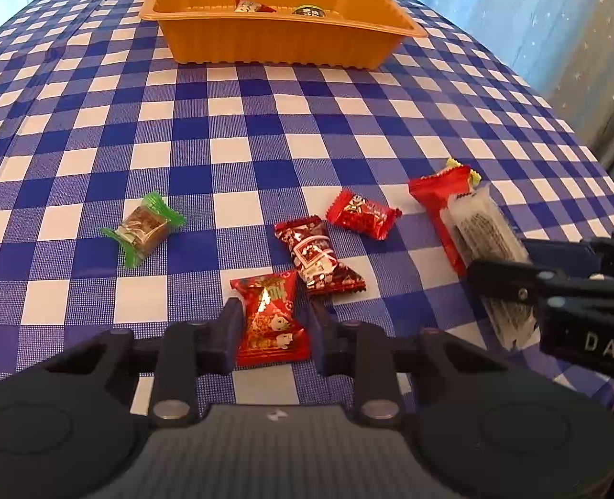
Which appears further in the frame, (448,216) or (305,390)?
(448,216)

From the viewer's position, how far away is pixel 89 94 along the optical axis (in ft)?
0.826

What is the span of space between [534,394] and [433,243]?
0.554 feet

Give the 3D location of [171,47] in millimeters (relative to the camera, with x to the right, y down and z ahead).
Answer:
(-123, -185, 272)

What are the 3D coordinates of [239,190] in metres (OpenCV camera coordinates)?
(-0.042, -0.037, 0.220)

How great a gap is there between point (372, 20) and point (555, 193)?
285 mm

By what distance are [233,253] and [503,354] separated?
170mm

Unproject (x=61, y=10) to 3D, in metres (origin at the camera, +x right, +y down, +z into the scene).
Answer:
(-0.384, -0.373, 0.366)

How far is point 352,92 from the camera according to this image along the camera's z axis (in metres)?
0.310

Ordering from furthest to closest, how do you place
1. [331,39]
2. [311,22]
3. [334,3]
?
1. [334,3]
2. [331,39]
3. [311,22]

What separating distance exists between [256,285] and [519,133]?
1.133 ft

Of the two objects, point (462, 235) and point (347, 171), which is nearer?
point (462, 235)

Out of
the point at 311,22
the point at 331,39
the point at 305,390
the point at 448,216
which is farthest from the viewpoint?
the point at 331,39

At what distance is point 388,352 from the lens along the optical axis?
0.283 ft

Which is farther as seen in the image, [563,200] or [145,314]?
[563,200]

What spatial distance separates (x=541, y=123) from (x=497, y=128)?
4.37 inches

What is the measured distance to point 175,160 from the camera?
0.739 feet

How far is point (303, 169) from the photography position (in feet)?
0.787

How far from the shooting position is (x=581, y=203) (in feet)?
0.937

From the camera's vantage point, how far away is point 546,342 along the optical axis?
10.8cm

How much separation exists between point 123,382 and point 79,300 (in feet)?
0.371

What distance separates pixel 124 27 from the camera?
0.331 metres

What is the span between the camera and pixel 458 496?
4.1cm
